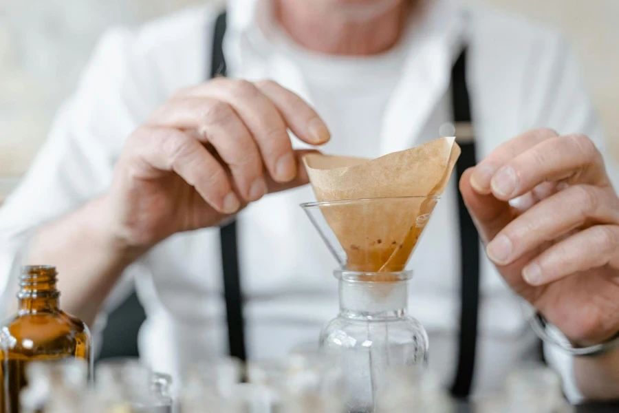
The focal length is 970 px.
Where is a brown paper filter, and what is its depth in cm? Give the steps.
Location: (382, 201)
Endpoints: (333, 231), (459, 150)
Apparent size = sqrt((459 - 333)^2 + (231 - 150)^2) = 150 px
Physical size ≈ 9.0 cm
Depth = focal length * physical size / apparent size = 970 * 9.0 / 150 = 58.2 cm
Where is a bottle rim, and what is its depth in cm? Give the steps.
Location: (373, 276)
Endpoints: (333, 274), (412, 276)
Apparent size = sqrt((412 - 333)^2 + (276 - 274)^2) = 79 px
Physical size ≈ 4.6 cm
Depth = focal length * physical size / apparent size = 970 * 4.6 / 79 = 56.5 cm
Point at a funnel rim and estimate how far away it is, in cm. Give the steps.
Location: (368, 199)
Endpoints: (299, 204), (439, 196)
Apparent size = sqrt((439 - 299)^2 + (204 - 196)^2) = 140 px
Physical size ≈ 8.7 cm
Depth = focal length * physical size / apparent size = 970 * 8.7 / 140 = 60.3 cm
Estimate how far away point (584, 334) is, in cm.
71.9
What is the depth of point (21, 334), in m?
0.535
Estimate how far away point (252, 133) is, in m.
0.686
